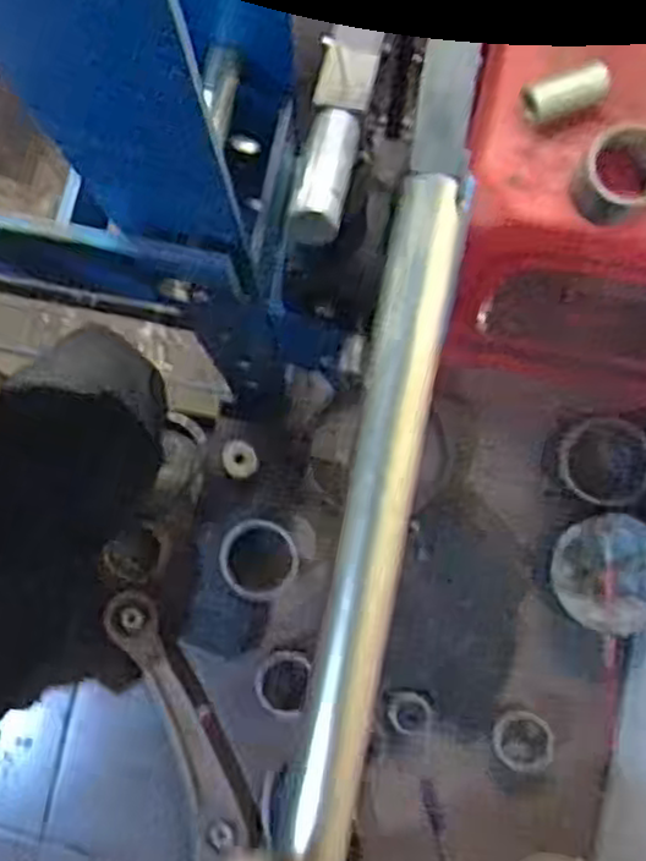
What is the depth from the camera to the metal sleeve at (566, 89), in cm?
65.9
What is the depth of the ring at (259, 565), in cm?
102.4
